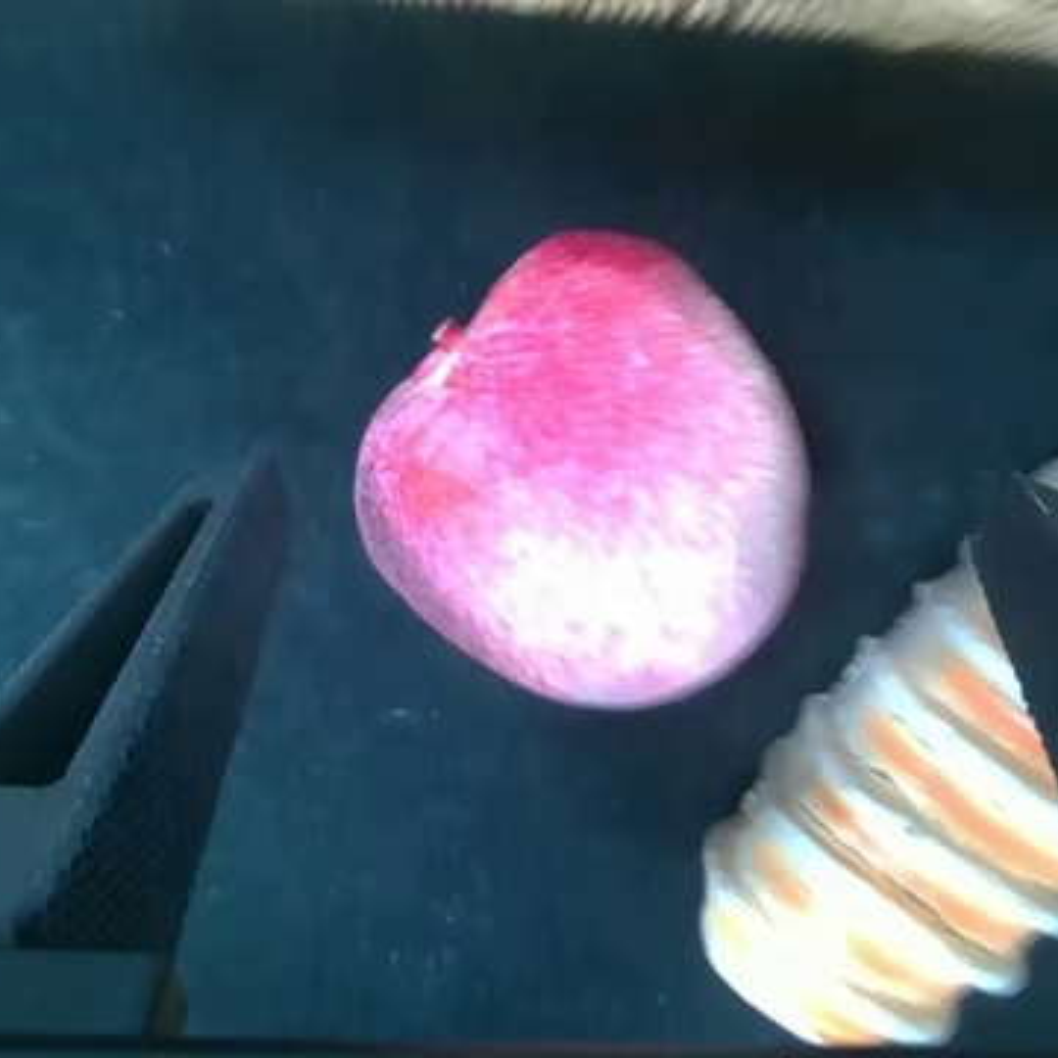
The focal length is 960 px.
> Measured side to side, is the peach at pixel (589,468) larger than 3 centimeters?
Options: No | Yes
Yes
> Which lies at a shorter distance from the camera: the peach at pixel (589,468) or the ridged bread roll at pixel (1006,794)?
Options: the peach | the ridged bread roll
the peach
